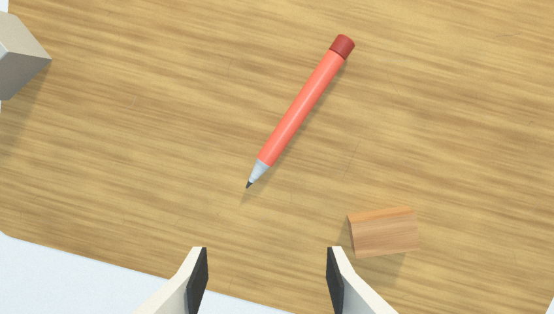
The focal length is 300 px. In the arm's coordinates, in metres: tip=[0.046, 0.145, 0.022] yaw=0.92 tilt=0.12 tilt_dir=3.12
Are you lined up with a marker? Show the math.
Marker: pixel (302, 105)
Spot straight below the gripper: (276, 211)
Error right in the picture ≈ 0.019 m
Error up in the picture ≈ 0.079 m
Picture right, in the arm's axes = (cos(yaw), sin(yaw)) = (cos(0.92), sin(0.92)) = (0.606, 0.796)
Picture up, in the arm's axes = (-sin(yaw), cos(yaw)) = (-0.796, 0.606)
Move = error right × picture right + error up × picture up = 0.019 × (0.606, 0.796) + 0.079 × (-0.796, 0.606) = (-0.051, 0.063) m
Target = tip + move = (0.046, 0.145) + (-0.051, 0.063) = (-0.005, 0.208) m
Distance to move = √((-0.051)² + 0.063²) = 0.081 m
Lined up (within 0.02 m)? 0.081 ≥ 0.02, so no
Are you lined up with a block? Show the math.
Block: pixel (383, 231)
Spot straight below the gripper: (276, 211)
Error right in the picture ≈ 0.075 m
Error up in the picture ≈ -0.007 m
Picture right, in the arm's axes = (cos(yaw), sin(yaw)) = (cos(0.92), sin(0.92)) = (0.606, 0.796)
Picture up, in the arm's axes = (-sin(yaw), cos(yaw)) = (-0.796, 0.606)
Move = error right × picture right + error up × picture up = 0.075 × (0.606, 0.796) + (-0.007) × (-0.796, 0.606) = (0.051, 0.055) m
Target = tip + move = (0.046, 0.145) + (0.051, 0.055) = (0.097, 0.200) m
Distance to move = √(0.051² + 0.055²) = 0.075 m
Lined up (within 0.02 m)? 0.075 ≥ 0.02, so no
